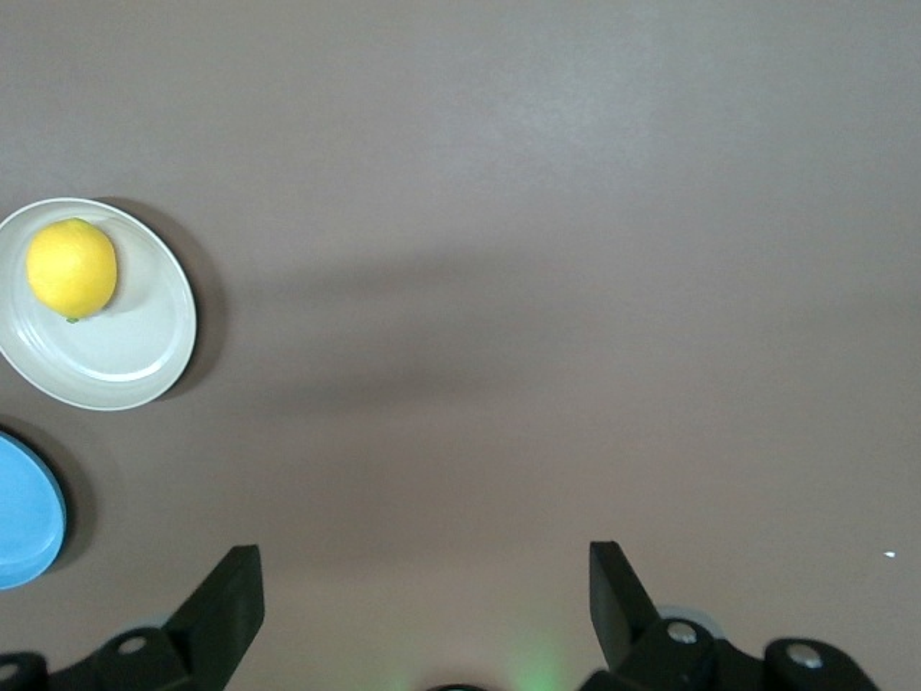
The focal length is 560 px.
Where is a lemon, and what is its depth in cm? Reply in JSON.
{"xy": [72, 269], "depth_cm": 45.6}
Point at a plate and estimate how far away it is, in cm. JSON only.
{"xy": [112, 360], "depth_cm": 53.1}
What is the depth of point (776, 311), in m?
0.51
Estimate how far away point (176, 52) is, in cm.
46.4
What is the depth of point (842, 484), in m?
0.56
